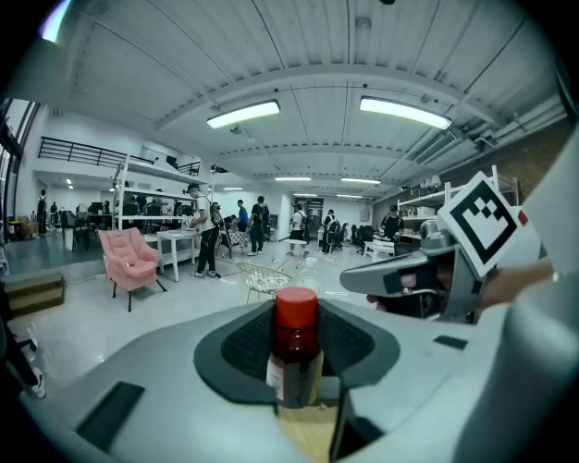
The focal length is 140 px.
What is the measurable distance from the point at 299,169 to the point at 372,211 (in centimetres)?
313.3

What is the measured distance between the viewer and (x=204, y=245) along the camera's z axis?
2123mm

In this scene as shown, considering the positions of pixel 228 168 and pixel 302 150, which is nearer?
pixel 302 150

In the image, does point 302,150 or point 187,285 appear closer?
point 187,285

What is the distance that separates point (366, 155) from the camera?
268.8 cm

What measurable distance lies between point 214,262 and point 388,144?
13.872ft

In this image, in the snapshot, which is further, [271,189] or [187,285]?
[271,189]

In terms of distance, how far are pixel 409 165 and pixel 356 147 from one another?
174.0cm

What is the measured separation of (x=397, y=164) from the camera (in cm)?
287.0

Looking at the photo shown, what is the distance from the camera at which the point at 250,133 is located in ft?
8.586

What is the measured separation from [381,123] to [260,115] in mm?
2002

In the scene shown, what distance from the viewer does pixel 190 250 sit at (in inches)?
118.07

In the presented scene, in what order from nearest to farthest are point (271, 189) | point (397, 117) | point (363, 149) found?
point (397, 117)
point (363, 149)
point (271, 189)

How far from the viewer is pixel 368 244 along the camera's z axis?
8.899 ft

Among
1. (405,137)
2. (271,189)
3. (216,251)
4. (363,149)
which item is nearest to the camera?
(405,137)

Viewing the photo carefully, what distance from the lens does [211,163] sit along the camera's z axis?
3.482 meters

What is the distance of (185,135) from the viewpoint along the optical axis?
245.6cm

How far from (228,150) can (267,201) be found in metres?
2.284

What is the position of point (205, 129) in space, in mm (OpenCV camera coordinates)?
(-1803, -2188, 2357)

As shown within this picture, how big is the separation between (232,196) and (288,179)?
243.5 centimetres

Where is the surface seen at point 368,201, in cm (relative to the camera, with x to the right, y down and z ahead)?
(296.7, -115.2, 477.5)

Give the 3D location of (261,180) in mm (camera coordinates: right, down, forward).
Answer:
(-1066, -1924, 5053)

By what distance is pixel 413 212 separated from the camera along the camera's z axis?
8.968 ft
